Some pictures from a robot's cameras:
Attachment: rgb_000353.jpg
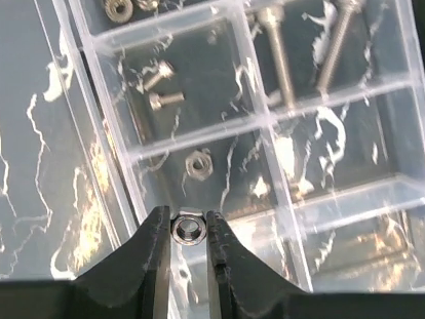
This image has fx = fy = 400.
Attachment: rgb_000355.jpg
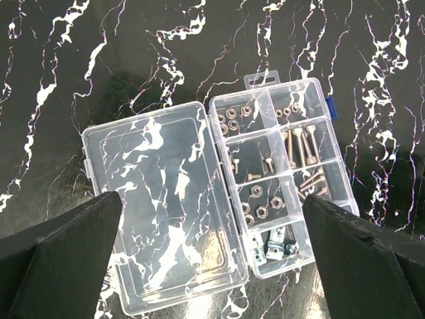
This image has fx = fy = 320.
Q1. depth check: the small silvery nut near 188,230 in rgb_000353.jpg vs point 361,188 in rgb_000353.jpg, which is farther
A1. point 361,188 in rgb_000353.jpg

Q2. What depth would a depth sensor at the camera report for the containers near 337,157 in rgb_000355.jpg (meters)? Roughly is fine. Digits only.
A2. 0.37

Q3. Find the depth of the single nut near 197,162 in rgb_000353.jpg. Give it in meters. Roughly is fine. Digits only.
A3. 0.21

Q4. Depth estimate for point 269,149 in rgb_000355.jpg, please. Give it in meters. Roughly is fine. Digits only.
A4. 0.39

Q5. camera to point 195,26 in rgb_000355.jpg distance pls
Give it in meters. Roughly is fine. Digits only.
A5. 0.40

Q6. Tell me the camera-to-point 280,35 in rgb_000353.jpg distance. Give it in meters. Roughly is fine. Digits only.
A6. 0.20

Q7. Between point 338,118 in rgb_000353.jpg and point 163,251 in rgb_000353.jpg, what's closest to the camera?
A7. point 163,251 in rgb_000353.jpg

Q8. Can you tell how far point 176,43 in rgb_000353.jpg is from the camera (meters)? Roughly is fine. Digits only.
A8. 0.20

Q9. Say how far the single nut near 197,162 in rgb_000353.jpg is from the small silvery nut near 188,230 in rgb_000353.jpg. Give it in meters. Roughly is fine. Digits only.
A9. 0.06

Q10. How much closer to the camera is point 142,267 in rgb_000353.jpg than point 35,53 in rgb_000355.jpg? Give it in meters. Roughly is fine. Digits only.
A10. 0.27

